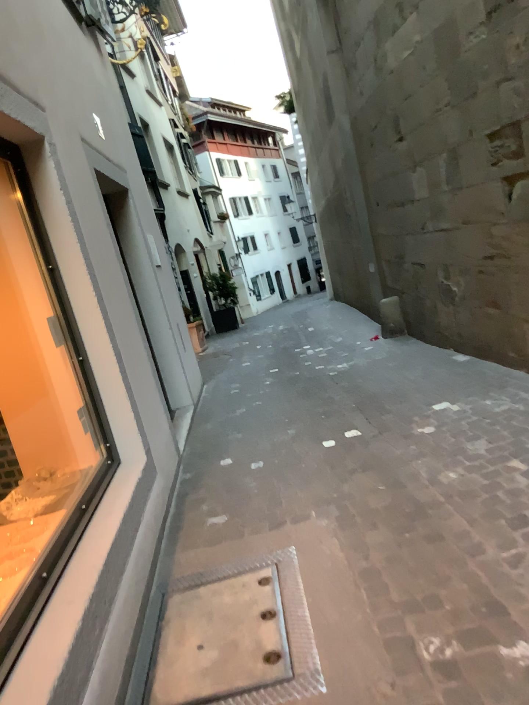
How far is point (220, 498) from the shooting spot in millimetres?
3277

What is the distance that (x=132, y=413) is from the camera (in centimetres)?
322

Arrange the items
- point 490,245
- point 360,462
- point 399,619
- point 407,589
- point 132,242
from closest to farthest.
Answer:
point 399,619, point 407,589, point 360,462, point 490,245, point 132,242

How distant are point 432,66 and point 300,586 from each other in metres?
3.94

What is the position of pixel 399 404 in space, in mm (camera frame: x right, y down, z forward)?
(982, 432, 4203)

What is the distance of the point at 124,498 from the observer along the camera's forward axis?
8.54 feet

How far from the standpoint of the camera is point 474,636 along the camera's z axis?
1814 mm

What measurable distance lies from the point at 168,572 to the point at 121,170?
11.0 feet

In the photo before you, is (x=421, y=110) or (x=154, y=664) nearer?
(x=154, y=664)

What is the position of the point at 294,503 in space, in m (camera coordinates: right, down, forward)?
(0.16, 0.82, 3.01)

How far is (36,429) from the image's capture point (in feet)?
9.98

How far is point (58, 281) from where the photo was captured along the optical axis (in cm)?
296

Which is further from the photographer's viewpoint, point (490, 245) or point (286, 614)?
point (490, 245)

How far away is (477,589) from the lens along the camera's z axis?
2.02m

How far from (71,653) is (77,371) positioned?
1575 mm

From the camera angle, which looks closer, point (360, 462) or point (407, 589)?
point (407, 589)

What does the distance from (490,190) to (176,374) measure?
2.82 metres

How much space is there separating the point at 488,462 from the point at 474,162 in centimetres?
225

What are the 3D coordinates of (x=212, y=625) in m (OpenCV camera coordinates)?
(-0.19, 1.04, 2.16)

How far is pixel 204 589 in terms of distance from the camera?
2.40 metres

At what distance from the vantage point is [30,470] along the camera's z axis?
305 centimetres

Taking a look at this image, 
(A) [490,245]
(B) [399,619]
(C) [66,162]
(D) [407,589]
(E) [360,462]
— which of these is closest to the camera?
(B) [399,619]

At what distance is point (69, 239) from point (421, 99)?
10.8 feet
